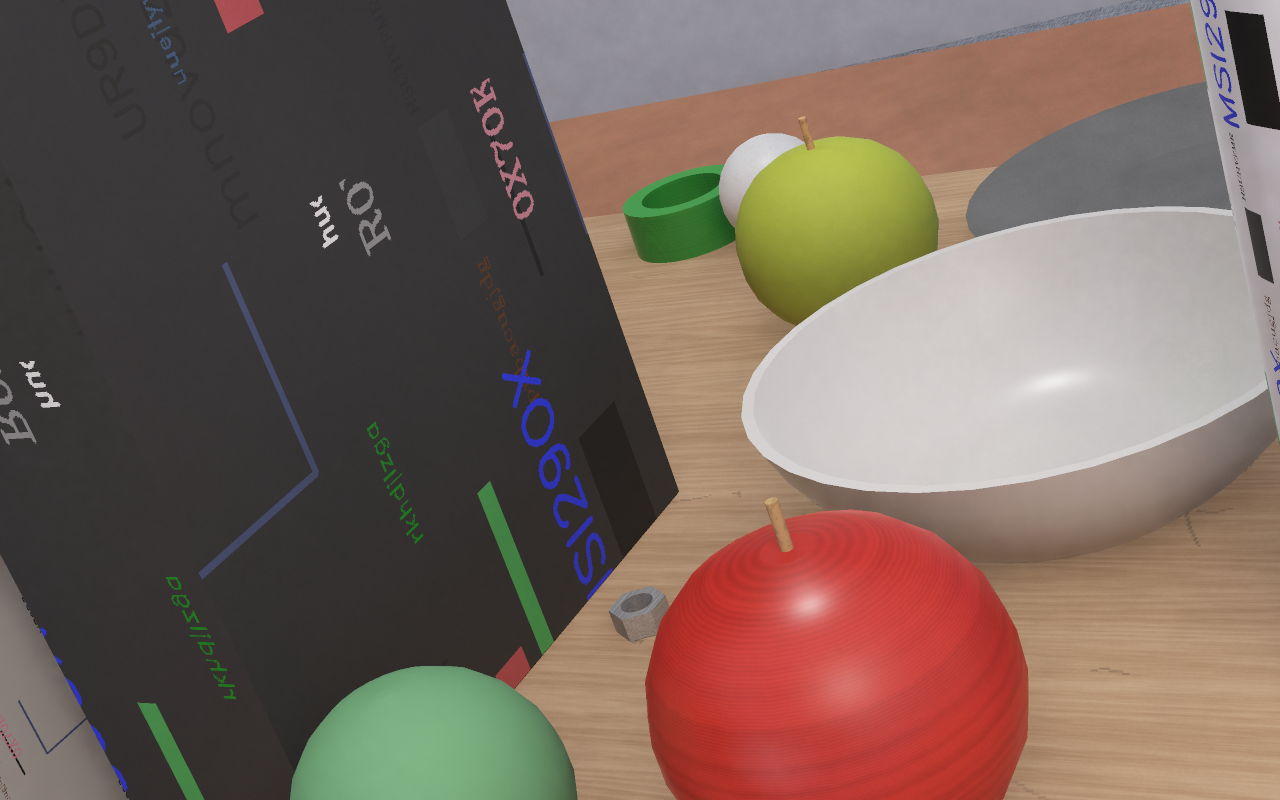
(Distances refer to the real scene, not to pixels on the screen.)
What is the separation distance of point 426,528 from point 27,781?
0.350 ft

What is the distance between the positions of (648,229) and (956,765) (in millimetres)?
397

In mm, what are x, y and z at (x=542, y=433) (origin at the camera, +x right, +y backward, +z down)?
(-25, -468, 8)

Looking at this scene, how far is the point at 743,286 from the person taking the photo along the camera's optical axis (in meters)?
0.649

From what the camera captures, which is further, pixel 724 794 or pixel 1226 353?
pixel 1226 353

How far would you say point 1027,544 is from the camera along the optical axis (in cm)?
40.0

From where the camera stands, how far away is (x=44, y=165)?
13.51 inches

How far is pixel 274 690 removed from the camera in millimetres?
385

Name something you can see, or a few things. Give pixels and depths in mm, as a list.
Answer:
- nut (639, 613): 454 mm

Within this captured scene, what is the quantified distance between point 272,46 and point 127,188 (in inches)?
2.10

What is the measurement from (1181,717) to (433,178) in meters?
0.206

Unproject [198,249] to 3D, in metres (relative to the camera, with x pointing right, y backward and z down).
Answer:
(-0.089, -0.374, -0.030)

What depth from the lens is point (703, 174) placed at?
717mm

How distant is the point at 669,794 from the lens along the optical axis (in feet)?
1.297

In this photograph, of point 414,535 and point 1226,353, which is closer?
point 414,535

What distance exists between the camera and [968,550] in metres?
0.408

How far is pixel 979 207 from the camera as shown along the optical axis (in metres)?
0.605

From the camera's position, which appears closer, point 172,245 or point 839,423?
point 172,245
